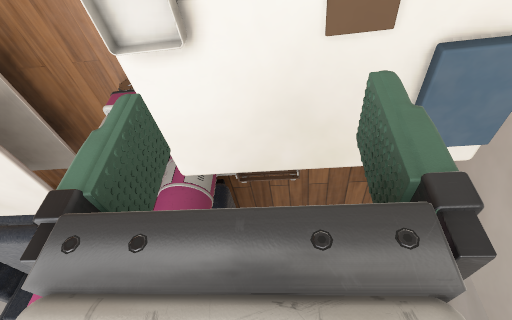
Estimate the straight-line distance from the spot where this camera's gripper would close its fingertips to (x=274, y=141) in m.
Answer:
0.486

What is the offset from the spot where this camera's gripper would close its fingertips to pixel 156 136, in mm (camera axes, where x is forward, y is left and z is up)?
(3, 46, -9)

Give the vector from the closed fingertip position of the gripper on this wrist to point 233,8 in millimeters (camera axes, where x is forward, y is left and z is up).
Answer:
(276, 32, 199)

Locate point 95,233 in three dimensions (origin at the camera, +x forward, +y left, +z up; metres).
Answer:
(0.071, 0.040, -0.019)

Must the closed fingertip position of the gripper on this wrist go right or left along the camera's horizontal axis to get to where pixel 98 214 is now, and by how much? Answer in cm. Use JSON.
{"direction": "left", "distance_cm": 4.1}

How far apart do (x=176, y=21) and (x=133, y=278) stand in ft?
1.335

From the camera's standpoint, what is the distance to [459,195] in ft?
0.228

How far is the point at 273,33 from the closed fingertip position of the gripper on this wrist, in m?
0.350

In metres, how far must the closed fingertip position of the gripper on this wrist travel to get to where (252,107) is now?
0.422

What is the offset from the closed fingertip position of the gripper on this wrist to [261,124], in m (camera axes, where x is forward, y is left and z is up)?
(0.447, -0.012, 0.053)

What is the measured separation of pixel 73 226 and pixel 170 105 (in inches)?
19.85

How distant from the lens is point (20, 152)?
5.238 ft

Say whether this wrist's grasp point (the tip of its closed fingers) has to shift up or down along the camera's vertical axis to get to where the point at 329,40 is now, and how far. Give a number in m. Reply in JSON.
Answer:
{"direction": "up", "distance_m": 0.166}

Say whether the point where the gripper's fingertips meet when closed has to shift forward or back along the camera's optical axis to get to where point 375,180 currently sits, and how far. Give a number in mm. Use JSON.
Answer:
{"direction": "back", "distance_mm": 22}

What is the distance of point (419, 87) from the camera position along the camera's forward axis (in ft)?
1.628

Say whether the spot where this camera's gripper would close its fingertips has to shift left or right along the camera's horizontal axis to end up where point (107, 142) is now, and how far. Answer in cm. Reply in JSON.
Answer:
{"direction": "left", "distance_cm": 5.4}

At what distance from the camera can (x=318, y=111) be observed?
546mm

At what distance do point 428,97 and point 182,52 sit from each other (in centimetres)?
42.0

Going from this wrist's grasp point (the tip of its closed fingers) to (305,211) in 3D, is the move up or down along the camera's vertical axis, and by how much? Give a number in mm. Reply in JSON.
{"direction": "down", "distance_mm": 32}

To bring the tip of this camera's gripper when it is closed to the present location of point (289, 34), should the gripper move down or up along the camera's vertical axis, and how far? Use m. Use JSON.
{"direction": "up", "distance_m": 0.173}
